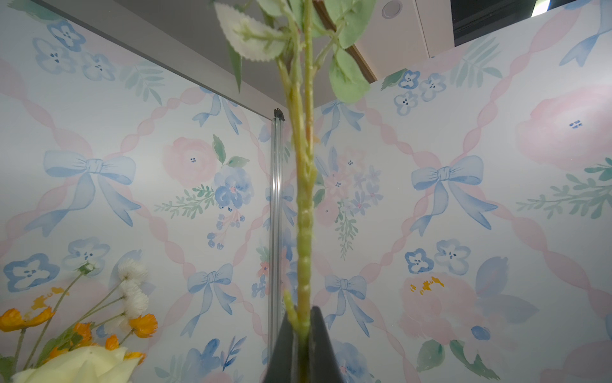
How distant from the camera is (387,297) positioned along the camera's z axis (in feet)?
1.896

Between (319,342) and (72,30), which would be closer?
(319,342)

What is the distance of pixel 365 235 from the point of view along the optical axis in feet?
2.066

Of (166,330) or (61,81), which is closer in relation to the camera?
(61,81)

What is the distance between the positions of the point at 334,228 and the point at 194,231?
42.4 centimetres

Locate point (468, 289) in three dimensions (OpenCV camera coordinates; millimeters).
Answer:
(370, 191, 471)

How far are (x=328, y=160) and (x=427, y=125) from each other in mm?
302

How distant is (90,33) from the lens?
47.2 centimetres

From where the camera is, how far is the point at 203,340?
616 millimetres

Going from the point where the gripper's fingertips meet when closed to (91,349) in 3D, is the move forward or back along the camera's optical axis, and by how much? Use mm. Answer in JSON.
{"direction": "forward", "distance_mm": 69}

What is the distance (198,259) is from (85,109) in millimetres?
416

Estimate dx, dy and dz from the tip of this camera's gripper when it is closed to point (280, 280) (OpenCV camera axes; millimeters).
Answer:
(-77, 249, 730)

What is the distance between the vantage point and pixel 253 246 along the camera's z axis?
77.6 centimetres

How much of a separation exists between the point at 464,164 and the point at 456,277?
0.789 ft

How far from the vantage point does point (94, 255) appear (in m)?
0.454

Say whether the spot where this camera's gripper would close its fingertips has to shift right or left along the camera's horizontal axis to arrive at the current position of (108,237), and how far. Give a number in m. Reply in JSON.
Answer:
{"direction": "left", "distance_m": 0.425}

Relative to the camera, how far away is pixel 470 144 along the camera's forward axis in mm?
483

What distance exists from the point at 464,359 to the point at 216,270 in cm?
66.2

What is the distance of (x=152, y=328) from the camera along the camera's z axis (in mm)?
398

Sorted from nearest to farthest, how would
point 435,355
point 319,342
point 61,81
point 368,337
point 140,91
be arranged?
point 319,342, point 61,81, point 435,355, point 140,91, point 368,337

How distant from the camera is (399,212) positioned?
1.875ft

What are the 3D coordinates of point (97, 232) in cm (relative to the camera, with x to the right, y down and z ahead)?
(-43.7, 7.1, 46.0)

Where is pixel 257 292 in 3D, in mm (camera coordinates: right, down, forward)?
(-158, 325, 777)

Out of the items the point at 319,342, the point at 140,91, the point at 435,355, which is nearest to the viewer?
the point at 319,342

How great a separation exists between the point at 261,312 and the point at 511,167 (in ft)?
2.665

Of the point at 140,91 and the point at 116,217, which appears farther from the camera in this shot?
the point at 140,91

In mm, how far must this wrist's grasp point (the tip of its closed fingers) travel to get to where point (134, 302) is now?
432
